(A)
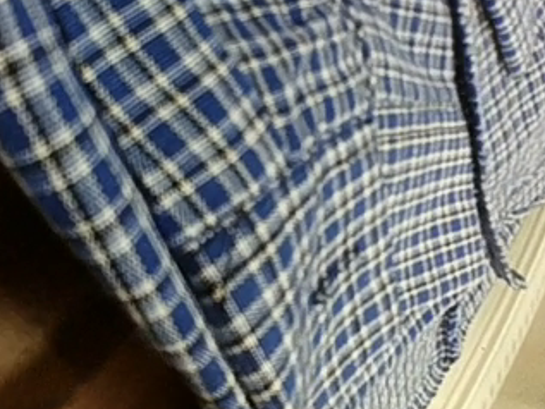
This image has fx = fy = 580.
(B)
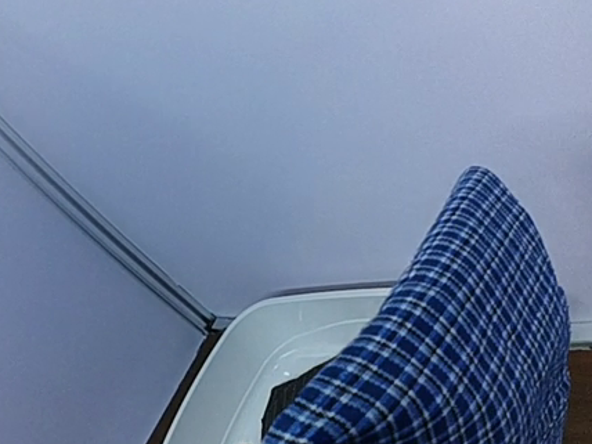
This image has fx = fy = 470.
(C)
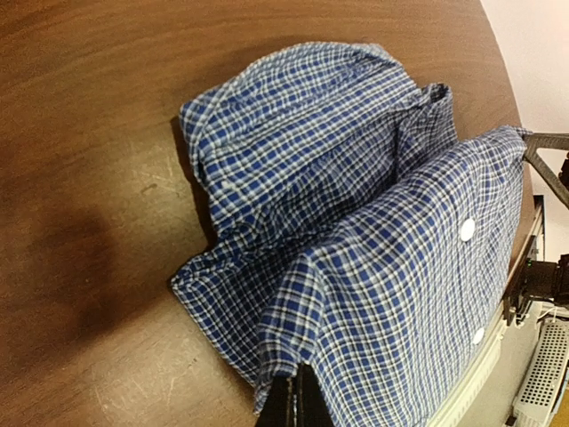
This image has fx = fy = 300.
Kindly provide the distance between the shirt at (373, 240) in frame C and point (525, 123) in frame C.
Approximately 571 millimetres.
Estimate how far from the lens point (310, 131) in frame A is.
Approximately 100 millimetres.
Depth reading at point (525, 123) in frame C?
Approximately 440 millimetres.
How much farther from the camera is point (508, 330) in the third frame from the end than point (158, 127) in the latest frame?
198 millimetres.
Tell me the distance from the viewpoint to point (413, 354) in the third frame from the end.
Approximately 165 millimetres.
